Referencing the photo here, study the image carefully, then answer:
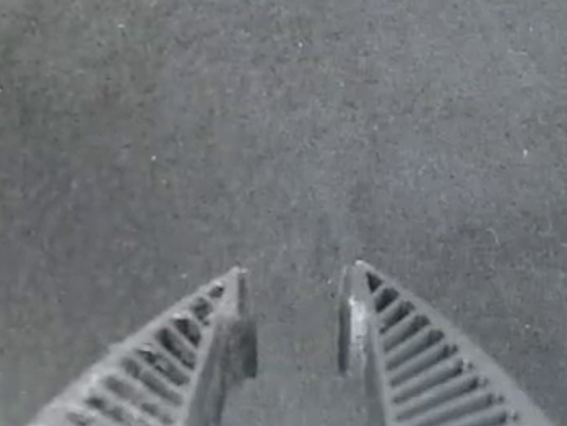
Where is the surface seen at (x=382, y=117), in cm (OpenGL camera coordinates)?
(2.5, 2.4, -18.6)

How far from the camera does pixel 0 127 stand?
0.190 m

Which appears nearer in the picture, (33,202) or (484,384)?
(484,384)

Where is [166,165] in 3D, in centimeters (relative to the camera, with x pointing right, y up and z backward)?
(-2.9, 1.2, -18.4)

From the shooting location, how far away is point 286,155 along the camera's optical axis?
0.184 metres

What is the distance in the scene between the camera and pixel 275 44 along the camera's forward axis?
194 mm

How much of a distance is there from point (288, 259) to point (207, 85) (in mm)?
51

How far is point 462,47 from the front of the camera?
191 mm

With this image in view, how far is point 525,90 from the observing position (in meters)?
0.186

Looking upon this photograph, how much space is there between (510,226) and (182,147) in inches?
3.26

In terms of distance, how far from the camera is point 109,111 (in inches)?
7.47

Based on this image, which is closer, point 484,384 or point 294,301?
point 484,384

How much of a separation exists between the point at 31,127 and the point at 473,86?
11.3 centimetres

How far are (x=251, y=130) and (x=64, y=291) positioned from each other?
59 mm

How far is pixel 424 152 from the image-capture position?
182mm

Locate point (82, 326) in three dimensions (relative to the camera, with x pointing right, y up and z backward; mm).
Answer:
(-46, -26, -173)

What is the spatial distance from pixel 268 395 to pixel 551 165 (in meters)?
0.088

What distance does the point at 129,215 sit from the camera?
181 millimetres

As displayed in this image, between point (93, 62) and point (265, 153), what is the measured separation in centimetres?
5.2

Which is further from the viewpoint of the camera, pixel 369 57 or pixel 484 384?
pixel 369 57

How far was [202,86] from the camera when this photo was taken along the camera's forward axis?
0.625ft
